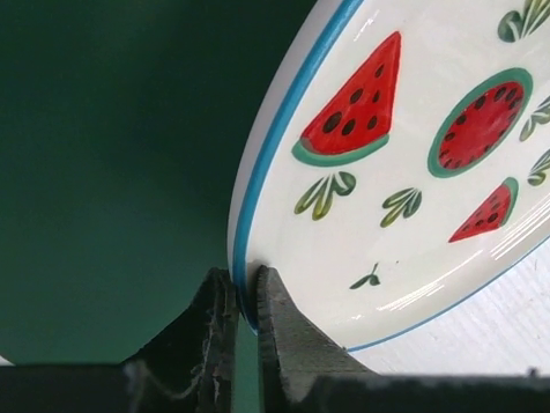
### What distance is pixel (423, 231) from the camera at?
18.0 centimetres.

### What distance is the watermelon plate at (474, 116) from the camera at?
15.3 centimetres.

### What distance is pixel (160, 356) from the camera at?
7.9 centimetres.

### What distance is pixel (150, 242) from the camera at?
21.5 centimetres.

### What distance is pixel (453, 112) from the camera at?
14.6 centimetres.

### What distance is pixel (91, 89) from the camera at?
18.6 centimetres.

